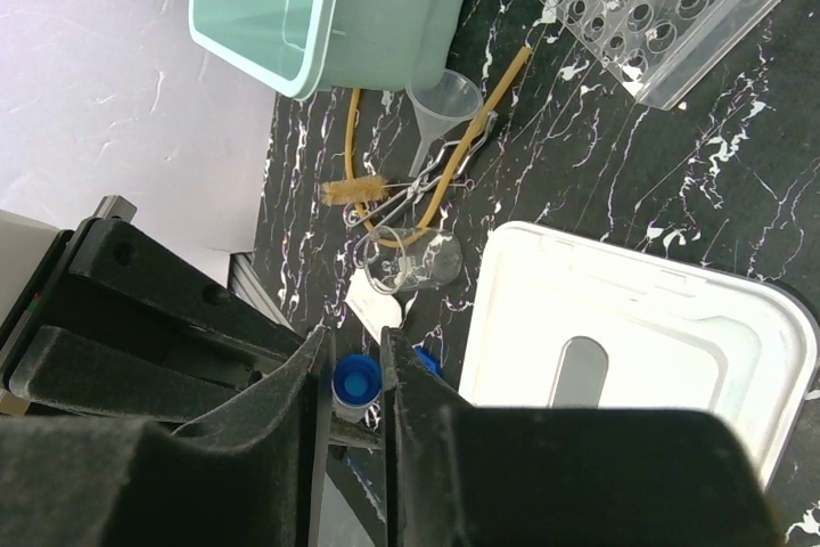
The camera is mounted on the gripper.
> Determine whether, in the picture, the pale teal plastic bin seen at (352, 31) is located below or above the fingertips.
above
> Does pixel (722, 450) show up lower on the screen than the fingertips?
yes
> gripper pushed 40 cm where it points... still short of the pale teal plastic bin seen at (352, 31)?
no
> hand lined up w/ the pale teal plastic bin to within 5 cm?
yes
